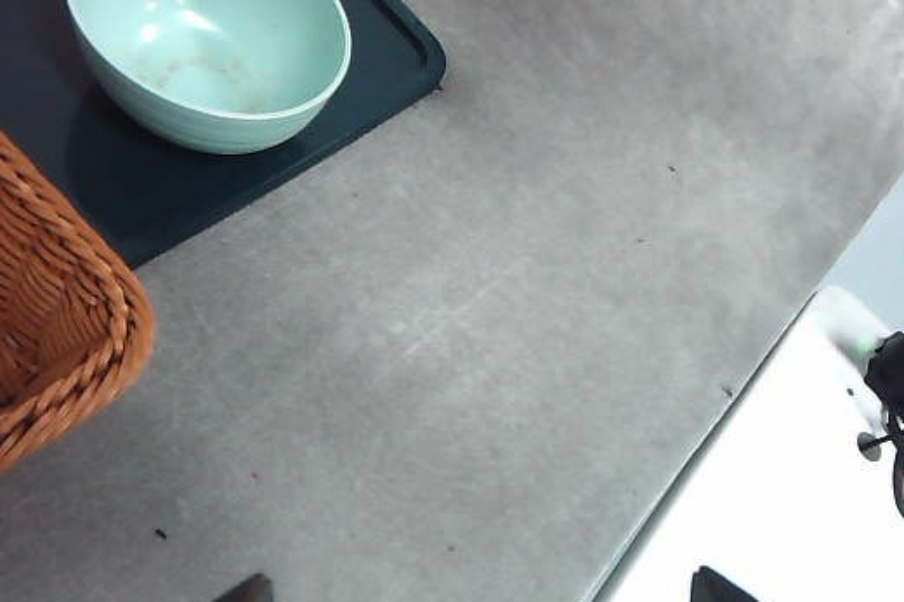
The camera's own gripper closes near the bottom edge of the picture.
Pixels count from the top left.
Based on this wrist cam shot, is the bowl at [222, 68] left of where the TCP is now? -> yes
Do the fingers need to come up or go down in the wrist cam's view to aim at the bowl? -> up
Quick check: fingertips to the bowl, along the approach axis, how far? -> 13.2 inches
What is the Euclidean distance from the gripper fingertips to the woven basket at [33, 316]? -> 9.9 inches
